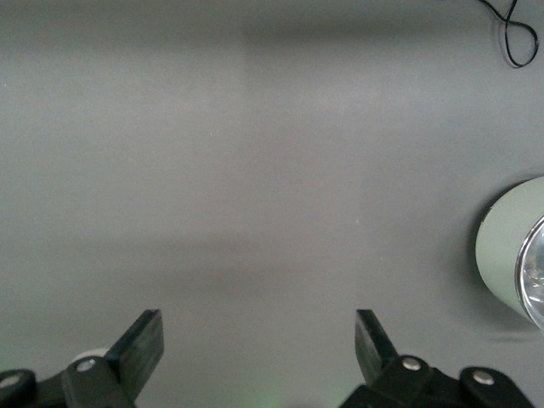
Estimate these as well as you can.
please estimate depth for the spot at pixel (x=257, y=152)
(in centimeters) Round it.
59 centimeters.
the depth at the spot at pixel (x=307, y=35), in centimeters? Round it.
55 centimeters.
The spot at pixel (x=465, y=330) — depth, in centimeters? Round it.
63 centimeters.
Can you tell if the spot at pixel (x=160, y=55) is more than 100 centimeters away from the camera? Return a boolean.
False
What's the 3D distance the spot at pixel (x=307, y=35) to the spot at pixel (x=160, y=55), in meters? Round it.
0.26 meters.
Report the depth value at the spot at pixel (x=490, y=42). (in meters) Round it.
0.53 meters.
